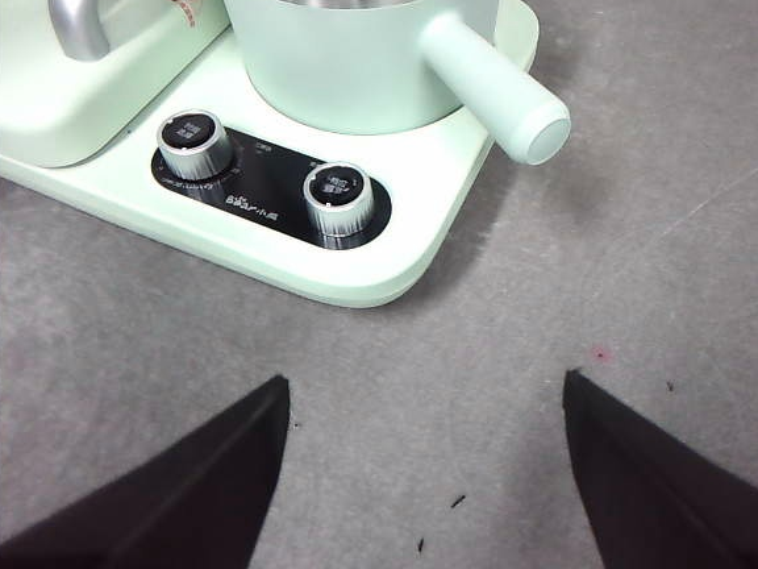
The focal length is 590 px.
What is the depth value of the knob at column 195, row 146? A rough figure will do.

Close to 31 cm.

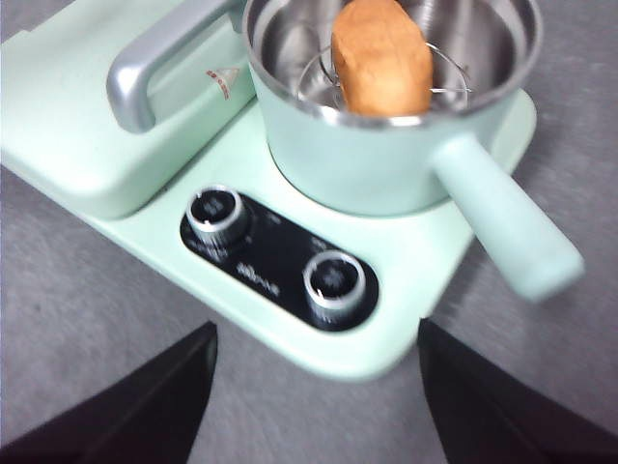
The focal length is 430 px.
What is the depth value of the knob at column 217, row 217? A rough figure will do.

Close to 26 cm.

